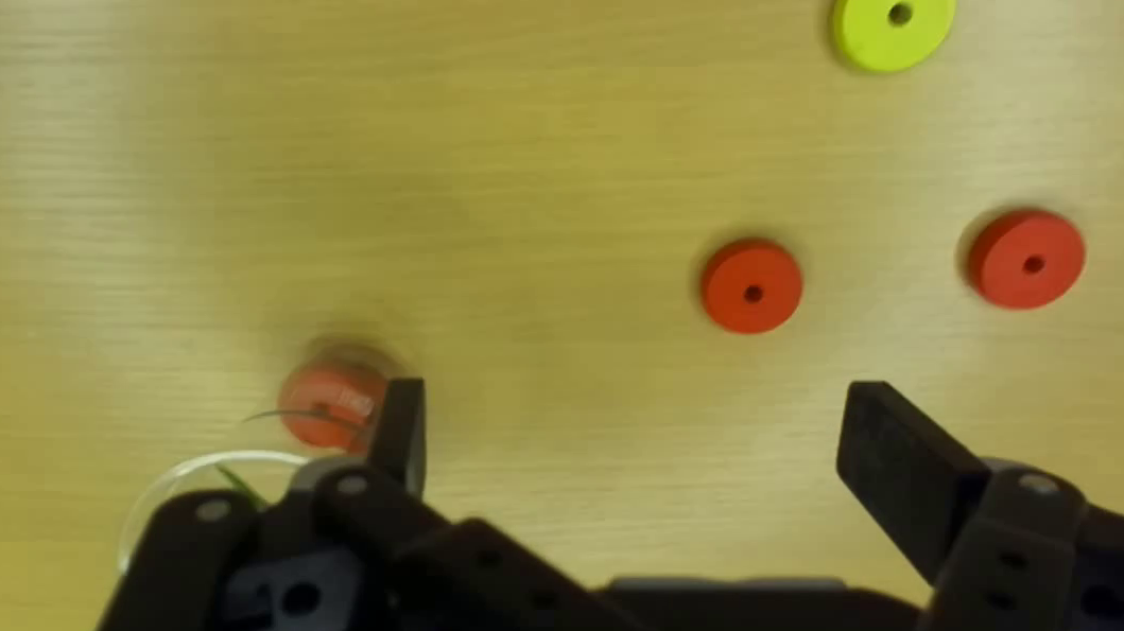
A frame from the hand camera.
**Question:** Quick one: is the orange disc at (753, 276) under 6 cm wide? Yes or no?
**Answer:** Yes.

